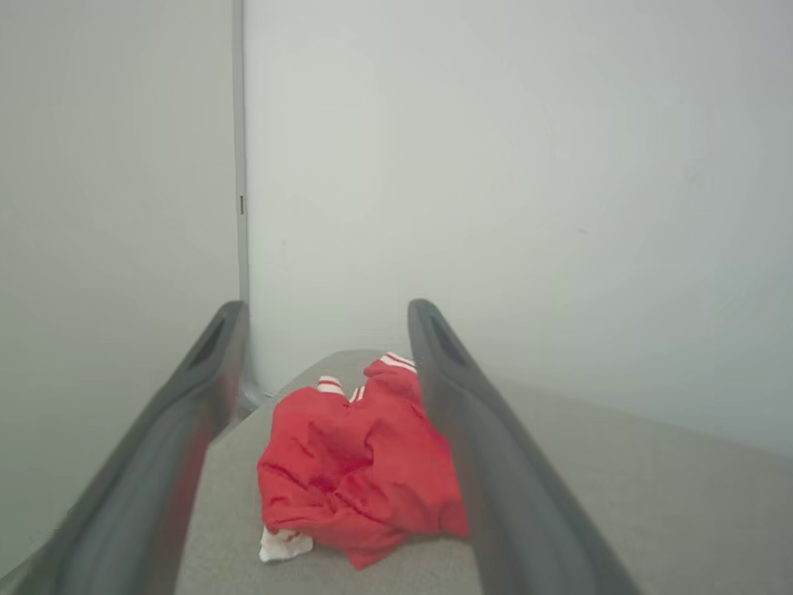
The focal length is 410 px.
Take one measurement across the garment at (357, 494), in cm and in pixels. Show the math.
Physical size ≈ 16.2 cm
Edge pixels: (322, 378), (378, 559)
Size in the image = sqrt((378 - 322)^2 + (559 - 378)^2) = 189 px
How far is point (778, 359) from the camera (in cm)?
48.3
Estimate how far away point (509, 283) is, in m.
0.621
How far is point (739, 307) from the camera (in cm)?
49.0
